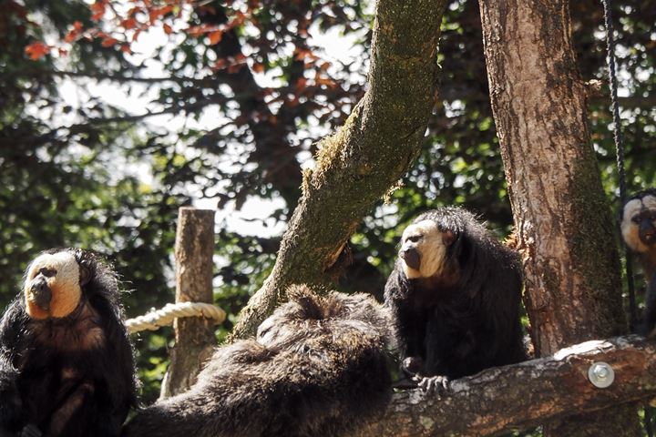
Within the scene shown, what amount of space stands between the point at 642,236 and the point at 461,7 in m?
6.77

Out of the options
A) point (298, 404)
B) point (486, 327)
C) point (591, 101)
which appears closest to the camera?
point (298, 404)

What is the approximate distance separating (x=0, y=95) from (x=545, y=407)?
13.4m

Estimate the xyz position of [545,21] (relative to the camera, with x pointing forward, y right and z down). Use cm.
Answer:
(1073, 124, -113)

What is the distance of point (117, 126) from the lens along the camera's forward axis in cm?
2469

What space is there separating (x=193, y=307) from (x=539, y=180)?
372cm

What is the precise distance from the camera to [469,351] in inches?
437

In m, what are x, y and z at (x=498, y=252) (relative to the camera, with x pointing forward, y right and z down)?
(11.21, 1.02, 0.20)

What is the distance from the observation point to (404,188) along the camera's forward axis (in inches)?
719

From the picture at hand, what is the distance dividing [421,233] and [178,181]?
7.74 m

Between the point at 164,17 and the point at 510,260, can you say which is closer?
the point at 510,260

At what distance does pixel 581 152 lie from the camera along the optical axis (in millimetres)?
10641

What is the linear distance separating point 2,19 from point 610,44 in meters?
11.2

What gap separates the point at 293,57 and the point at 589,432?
27.2 feet

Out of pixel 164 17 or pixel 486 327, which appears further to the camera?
pixel 164 17

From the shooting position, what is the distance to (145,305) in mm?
19547

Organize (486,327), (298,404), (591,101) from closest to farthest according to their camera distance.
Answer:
(298,404) → (486,327) → (591,101)

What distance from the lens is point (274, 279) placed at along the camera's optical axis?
41.1 feet

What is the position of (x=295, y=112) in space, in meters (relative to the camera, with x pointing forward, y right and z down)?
(17.80, -0.31, -1.01)

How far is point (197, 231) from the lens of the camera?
13961 mm

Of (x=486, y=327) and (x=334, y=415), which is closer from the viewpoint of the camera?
(x=334, y=415)

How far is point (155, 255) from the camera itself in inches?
778

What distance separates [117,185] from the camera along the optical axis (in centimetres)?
2412
